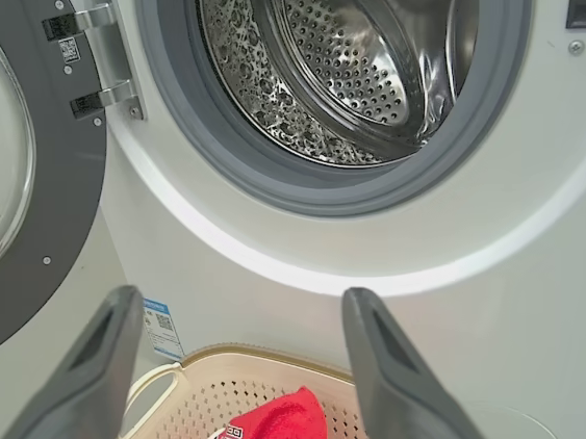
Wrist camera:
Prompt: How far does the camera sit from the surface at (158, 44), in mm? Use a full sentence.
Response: From where the picture was taken, the surface at (158, 44) is about 458 millimeters away.

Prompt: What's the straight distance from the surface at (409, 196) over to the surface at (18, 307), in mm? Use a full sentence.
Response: From the surface at (409, 196) to the surface at (18, 307) it is 358 millimeters.

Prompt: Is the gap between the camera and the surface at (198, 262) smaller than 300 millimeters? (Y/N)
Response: N

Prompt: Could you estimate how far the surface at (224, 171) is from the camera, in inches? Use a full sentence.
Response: The estimated depth of the surface at (224, 171) from the camera is 19.3 inches.

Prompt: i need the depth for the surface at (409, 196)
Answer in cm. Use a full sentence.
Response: The depth of the surface at (409, 196) is 41.3 centimeters.

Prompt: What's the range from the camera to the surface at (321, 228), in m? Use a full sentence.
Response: The distance from the camera to the surface at (321, 228) is 0.476 meters.

